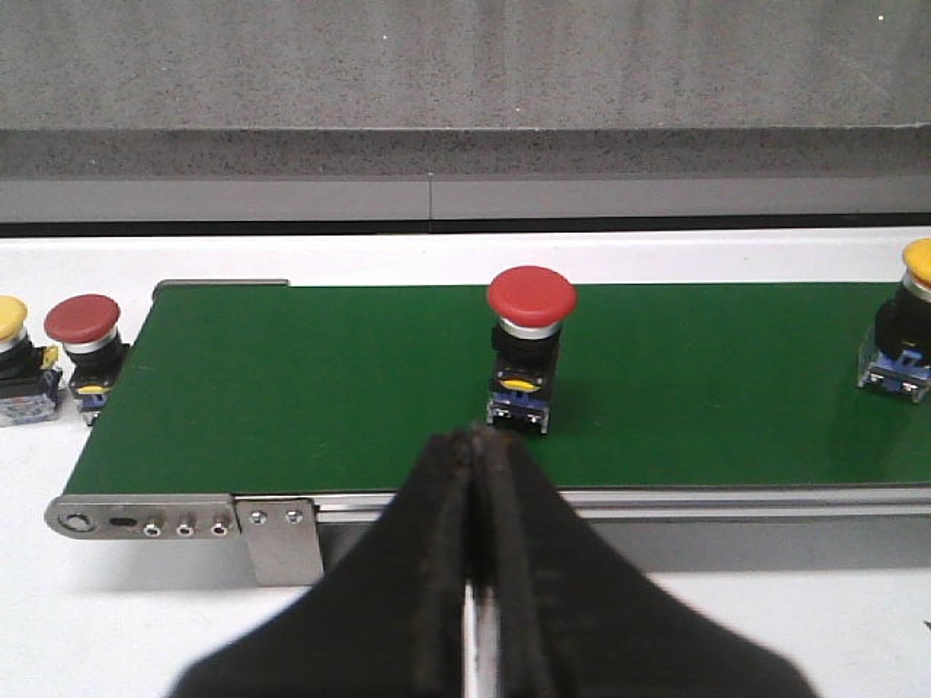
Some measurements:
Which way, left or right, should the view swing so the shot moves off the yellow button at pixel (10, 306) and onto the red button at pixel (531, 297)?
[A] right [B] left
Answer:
A
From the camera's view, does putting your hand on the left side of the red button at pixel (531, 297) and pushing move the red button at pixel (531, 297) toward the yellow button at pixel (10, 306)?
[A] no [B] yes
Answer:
A
